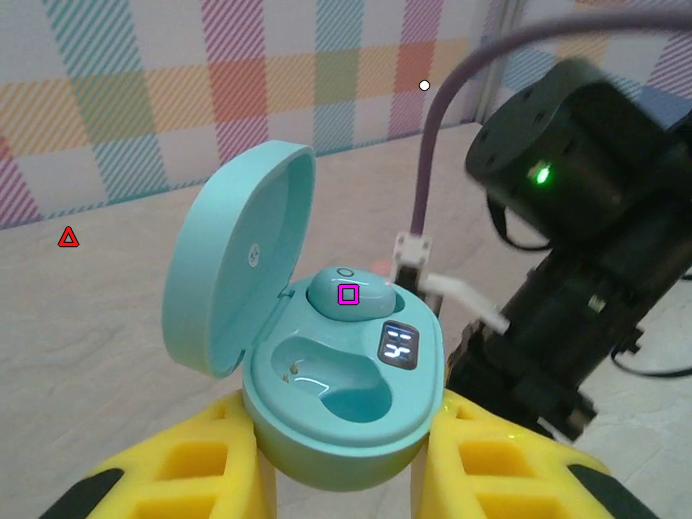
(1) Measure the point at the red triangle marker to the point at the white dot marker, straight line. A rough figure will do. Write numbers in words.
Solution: sixty-eight centimetres
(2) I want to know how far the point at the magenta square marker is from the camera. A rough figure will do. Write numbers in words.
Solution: ten centimetres
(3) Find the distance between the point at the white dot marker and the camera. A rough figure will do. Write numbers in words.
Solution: eighty-four centimetres
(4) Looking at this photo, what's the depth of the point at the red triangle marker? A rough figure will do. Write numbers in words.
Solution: fifty-four centimetres
